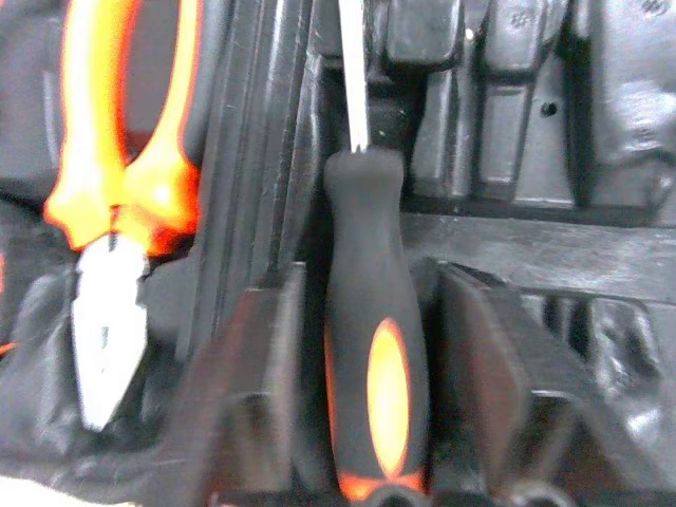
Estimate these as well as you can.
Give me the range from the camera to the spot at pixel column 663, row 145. Depth: 0.081 m.
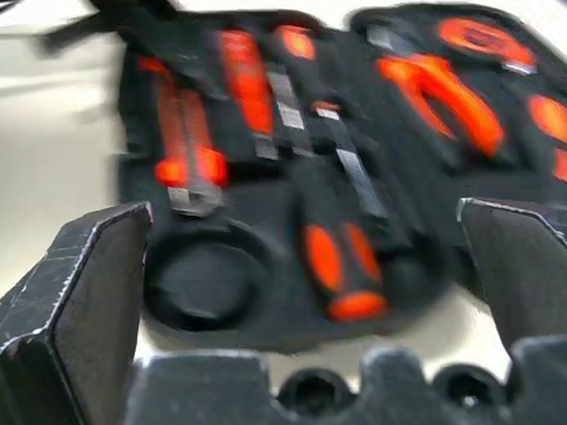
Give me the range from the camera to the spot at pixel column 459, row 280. Depth: 0.218 m.
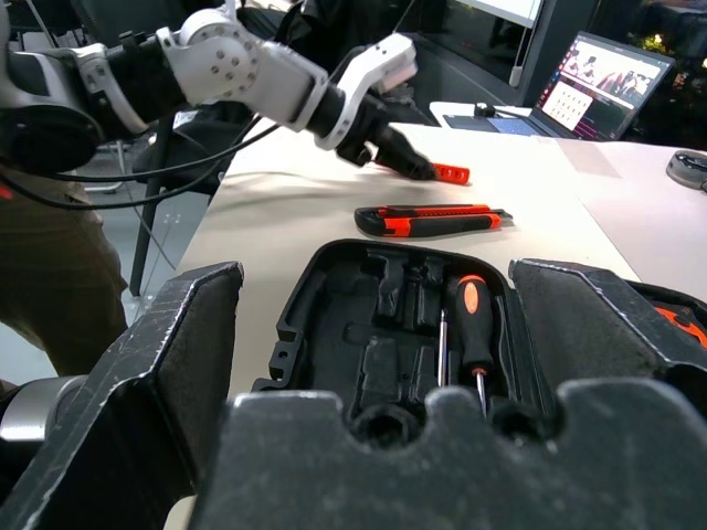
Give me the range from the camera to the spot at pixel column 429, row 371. Depth: 0.246 m.
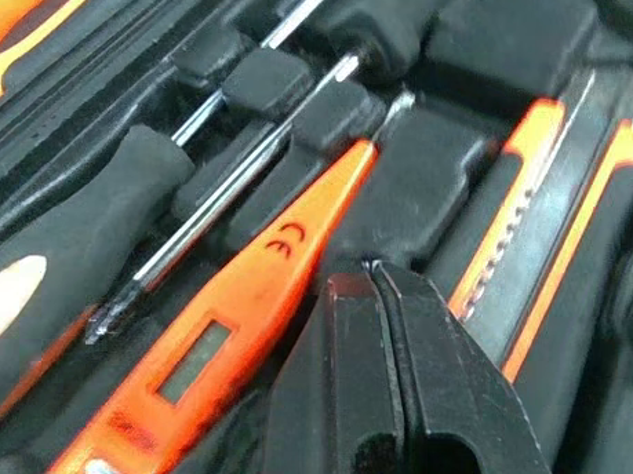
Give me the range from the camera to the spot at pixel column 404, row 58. Depth: 0.132 m.
